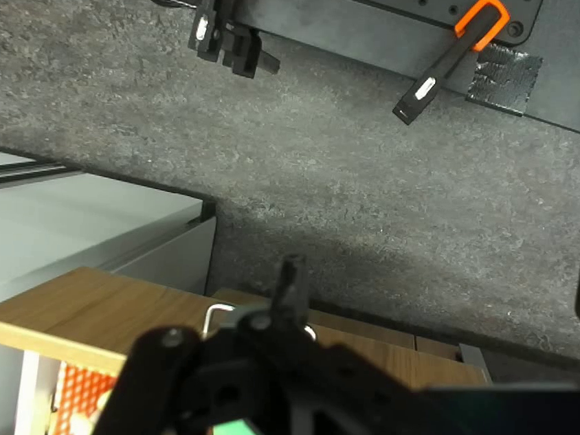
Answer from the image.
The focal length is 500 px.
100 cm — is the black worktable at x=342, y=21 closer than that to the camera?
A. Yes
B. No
A
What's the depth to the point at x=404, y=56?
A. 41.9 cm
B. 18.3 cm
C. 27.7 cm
A
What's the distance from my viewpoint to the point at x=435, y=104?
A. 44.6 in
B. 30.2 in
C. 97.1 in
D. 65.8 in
A
